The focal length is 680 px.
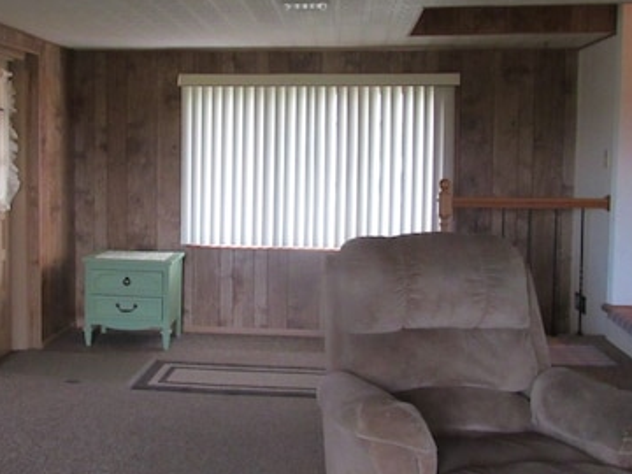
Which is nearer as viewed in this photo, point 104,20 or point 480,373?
point 480,373

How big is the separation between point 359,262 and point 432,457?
77cm

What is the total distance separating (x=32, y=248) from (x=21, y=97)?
105 centimetres

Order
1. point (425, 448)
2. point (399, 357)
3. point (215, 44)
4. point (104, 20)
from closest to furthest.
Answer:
point (425, 448) → point (399, 357) → point (104, 20) → point (215, 44)

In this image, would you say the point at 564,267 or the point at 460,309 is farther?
the point at 564,267

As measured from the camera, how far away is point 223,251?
5.31 meters

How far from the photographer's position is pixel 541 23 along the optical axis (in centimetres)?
438

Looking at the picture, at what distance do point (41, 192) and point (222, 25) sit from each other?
175 cm

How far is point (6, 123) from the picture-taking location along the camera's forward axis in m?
4.37

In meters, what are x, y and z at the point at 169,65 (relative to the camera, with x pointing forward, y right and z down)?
(5.11, -1.13, -1.32)

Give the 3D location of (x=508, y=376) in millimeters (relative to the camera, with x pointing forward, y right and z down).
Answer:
(2564, 675, 492)

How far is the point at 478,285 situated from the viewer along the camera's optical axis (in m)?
2.61

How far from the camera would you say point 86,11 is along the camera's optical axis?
3.55m

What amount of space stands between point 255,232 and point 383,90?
4.75 feet

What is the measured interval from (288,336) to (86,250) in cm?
173

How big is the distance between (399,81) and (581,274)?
1884 mm

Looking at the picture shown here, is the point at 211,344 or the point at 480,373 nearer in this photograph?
the point at 480,373

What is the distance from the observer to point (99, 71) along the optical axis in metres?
5.09

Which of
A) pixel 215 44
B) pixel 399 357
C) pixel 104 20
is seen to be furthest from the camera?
pixel 215 44

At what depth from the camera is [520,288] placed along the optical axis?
8.70 feet

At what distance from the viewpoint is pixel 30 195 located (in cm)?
455

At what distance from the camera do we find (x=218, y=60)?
16.8ft

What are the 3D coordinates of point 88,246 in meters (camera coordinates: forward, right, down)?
(5.27, -1.80, 0.08)
